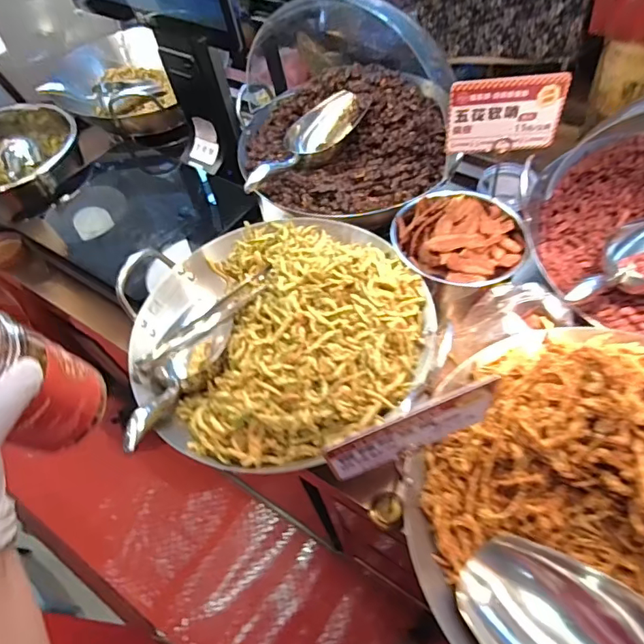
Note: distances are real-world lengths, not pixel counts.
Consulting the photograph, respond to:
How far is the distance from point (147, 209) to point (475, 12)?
1345 mm

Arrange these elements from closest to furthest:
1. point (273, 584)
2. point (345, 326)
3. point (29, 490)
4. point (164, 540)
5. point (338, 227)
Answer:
point (345, 326) → point (338, 227) → point (273, 584) → point (164, 540) → point (29, 490)

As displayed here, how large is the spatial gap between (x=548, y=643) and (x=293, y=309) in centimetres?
40.9

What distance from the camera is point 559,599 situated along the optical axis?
396 mm

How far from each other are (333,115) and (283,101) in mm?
119

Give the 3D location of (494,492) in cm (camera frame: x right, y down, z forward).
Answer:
(17.1, 16.9, 44.6)

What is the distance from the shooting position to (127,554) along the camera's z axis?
139.1 centimetres

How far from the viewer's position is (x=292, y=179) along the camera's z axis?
2.518 ft

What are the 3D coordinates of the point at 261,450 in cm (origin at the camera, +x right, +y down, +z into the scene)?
(-6.4, 14.2, 51.3)

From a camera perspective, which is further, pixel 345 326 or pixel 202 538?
pixel 202 538

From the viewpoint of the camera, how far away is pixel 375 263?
61.3 cm

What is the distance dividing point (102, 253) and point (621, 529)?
1.554 metres

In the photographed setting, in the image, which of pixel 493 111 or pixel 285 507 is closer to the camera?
pixel 493 111

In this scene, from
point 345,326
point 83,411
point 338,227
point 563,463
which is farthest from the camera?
point 338,227

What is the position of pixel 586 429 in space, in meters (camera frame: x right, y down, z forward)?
(0.241, 0.099, 0.410)

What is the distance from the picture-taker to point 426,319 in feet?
1.951

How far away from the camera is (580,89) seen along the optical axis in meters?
1.774

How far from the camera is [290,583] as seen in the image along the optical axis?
1246 mm

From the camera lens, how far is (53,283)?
915mm

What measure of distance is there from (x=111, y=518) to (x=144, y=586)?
1.157 ft

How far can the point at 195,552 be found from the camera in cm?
135.6

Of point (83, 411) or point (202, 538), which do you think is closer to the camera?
point (83, 411)

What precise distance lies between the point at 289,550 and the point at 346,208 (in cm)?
101.5
